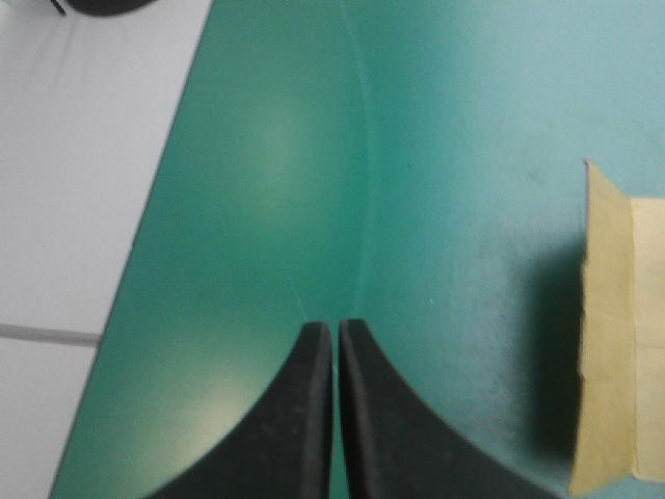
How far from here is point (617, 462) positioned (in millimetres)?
294

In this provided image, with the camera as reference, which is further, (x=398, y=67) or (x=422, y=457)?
(x=398, y=67)

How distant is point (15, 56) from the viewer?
1.777 ft

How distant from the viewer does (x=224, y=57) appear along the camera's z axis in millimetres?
489

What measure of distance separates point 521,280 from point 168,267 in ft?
0.89

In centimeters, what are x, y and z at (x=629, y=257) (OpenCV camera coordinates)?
(19.8, 2.2, 34.1)

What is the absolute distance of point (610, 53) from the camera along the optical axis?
0.41 metres

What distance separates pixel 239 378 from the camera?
1.231 ft

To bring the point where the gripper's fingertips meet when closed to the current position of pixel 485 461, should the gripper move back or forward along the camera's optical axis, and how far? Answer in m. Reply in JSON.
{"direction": "back", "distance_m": 0.055}

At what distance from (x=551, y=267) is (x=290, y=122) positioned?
0.24 m

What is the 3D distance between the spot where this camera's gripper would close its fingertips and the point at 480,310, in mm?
262

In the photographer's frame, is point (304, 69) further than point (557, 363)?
Yes

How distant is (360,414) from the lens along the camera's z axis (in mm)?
79

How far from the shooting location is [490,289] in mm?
362

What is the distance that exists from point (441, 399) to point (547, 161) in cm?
19.2

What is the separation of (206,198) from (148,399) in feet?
0.54

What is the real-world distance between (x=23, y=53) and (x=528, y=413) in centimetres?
57.6

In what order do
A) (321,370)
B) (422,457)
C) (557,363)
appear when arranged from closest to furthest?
(422,457)
(321,370)
(557,363)

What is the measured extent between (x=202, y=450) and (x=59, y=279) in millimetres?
190

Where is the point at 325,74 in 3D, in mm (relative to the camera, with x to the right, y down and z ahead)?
(-2, -134, 460)

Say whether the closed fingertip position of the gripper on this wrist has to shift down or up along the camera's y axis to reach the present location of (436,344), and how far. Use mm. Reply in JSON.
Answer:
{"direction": "down", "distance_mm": 52}

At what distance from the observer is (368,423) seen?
76mm

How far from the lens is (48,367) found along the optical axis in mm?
409

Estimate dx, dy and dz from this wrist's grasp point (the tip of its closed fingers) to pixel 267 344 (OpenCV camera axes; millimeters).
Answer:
(-47, 58, 261)

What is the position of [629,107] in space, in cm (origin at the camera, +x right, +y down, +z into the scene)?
(22.6, -8.8, 39.1)

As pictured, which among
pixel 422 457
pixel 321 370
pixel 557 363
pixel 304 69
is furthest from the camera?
pixel 304 69

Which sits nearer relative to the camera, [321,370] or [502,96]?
[321,370]
